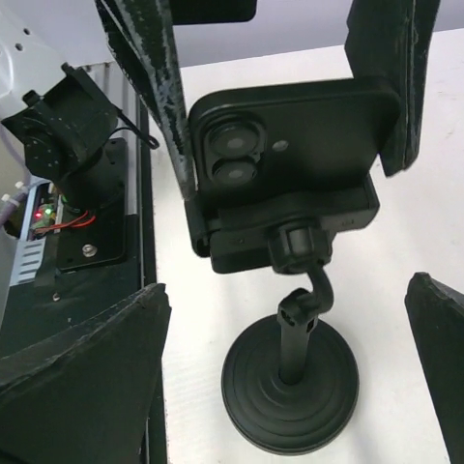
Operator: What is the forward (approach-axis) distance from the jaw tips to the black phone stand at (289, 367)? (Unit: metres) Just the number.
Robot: 0.037
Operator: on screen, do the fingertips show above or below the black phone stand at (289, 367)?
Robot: above
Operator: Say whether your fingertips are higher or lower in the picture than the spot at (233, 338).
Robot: higher
